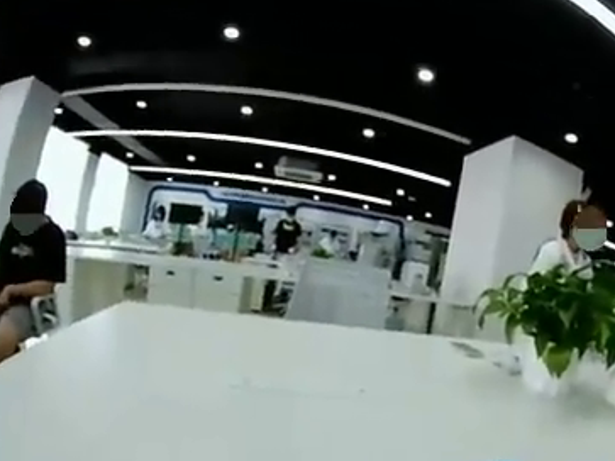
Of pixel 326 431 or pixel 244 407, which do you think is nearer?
pixel 326 431

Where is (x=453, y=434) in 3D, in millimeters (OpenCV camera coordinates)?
(202, 290, 419)

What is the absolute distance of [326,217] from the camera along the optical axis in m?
5.340

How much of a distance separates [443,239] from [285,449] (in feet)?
15.585

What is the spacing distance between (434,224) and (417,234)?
30.0 cm

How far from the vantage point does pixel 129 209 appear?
242.27 inches

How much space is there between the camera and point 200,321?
952mm

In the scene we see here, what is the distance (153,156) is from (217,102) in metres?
2.399

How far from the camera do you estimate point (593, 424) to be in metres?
0.436

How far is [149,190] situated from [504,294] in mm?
6400

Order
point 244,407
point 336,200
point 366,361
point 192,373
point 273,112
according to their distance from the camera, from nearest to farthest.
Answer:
point 244,407
point 192,373
point 366,361
point 273,112
point 336,200

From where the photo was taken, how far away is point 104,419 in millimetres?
358

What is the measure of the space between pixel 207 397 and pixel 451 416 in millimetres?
395

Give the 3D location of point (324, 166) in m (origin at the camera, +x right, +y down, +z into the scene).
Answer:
(0.224, -0.968, 5.403)

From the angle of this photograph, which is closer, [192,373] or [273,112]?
[192,373]

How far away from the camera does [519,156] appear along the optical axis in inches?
112.12

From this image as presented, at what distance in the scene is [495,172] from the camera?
305.2 centimetres

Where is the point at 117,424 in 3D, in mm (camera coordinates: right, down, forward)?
(-253, 212, 354)

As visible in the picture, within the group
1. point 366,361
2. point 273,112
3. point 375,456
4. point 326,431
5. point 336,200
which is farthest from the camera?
point 336,200

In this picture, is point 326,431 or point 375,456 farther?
point 326,431

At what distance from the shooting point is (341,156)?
197.40 inches

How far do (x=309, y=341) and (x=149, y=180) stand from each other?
6143mm

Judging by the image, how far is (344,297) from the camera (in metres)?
1.714
